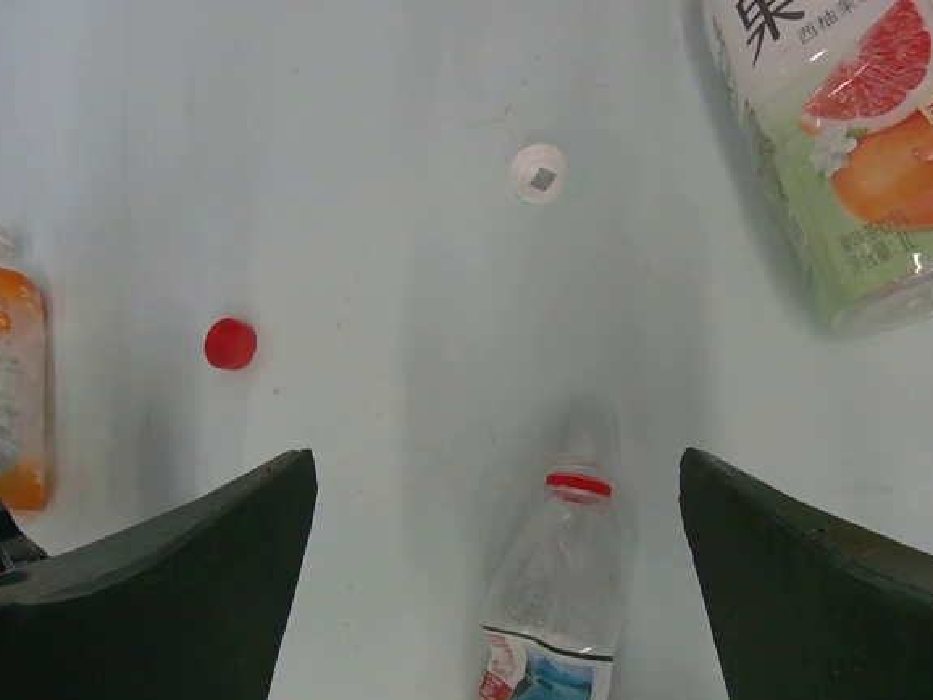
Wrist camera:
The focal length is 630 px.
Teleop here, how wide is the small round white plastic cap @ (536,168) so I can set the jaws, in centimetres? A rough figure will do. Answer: Best guess: 3 centimetres.
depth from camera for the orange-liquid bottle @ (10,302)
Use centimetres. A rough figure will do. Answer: 43 centimetres.
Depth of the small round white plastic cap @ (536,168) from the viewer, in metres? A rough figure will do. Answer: Roughly 0.35 metres from the viewpoint.
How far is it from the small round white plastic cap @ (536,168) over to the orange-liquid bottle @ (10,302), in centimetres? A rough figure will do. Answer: My estimate is 38 centimetres.
